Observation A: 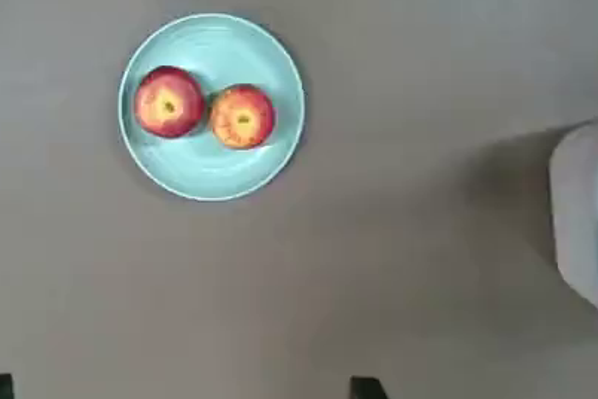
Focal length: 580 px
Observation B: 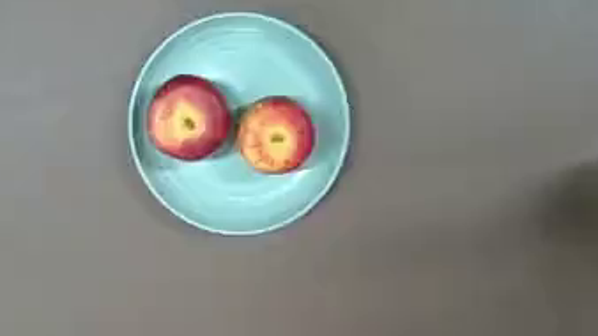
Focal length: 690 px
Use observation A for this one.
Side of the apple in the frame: left.
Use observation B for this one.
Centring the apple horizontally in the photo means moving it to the right.
